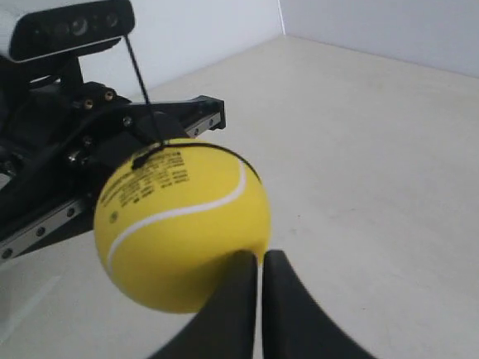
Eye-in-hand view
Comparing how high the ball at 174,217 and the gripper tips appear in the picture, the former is higher.
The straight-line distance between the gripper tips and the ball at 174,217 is 1.2 inches.
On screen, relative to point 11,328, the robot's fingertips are higher.
